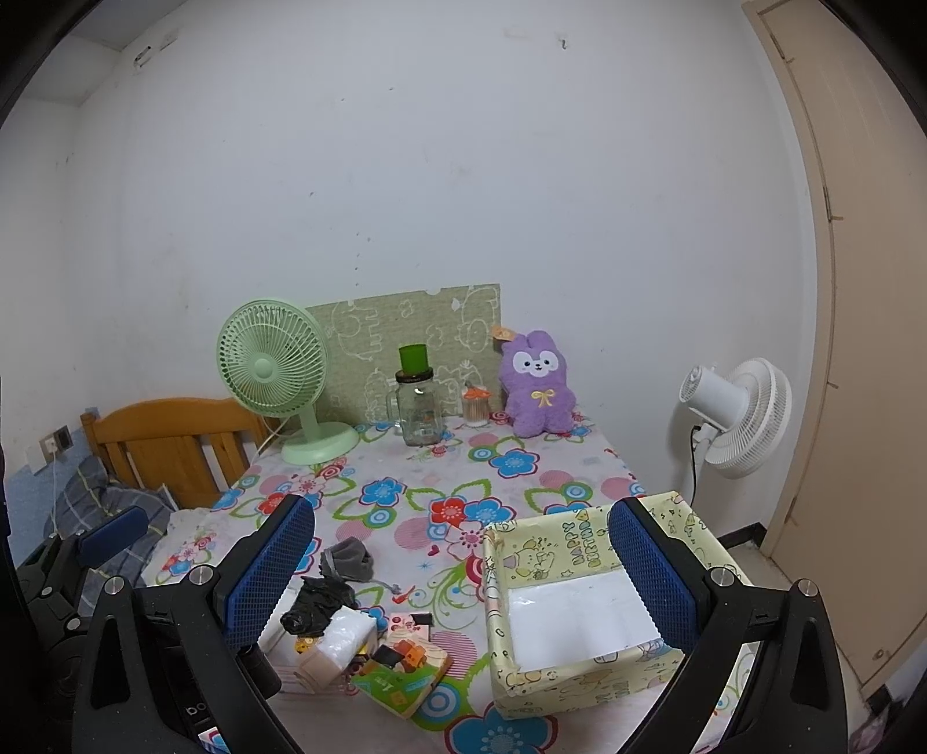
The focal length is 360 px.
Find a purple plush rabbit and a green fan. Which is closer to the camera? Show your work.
Purple plush rabbit: at (539, 385), depth ≈ 67.3 cm
Green fan: at (273, 372), depth ≈ 54.4 cm
Depths: 54.4 < 67.3
Closer to the camera: green fan
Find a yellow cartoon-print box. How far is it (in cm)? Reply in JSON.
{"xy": [580, 685], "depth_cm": 17.0}
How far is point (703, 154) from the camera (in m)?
0.599
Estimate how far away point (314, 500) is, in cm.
53.5
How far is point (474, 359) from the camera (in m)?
0.787
